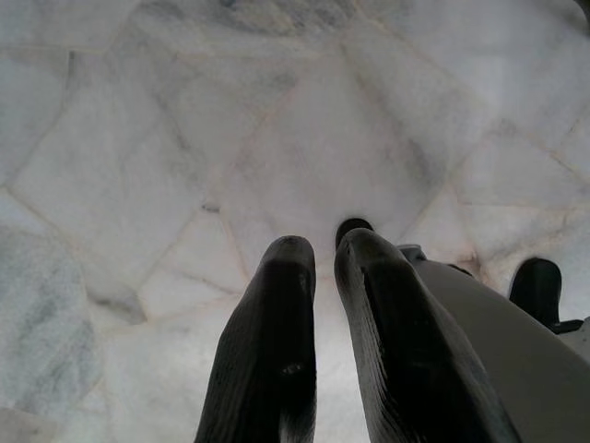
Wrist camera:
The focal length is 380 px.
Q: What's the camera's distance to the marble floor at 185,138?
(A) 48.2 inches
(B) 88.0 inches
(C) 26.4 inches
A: C
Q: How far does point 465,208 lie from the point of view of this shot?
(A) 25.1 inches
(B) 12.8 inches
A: A
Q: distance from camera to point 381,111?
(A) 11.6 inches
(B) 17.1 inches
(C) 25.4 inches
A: C
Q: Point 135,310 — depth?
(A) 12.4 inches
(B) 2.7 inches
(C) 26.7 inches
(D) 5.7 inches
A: C
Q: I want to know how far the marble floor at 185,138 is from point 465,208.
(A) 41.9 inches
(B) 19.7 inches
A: B
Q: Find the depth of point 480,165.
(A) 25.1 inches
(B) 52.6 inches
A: A
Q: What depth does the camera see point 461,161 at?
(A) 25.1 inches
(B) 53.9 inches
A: A
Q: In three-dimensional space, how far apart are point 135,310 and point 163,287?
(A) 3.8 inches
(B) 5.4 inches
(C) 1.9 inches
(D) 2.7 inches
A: D
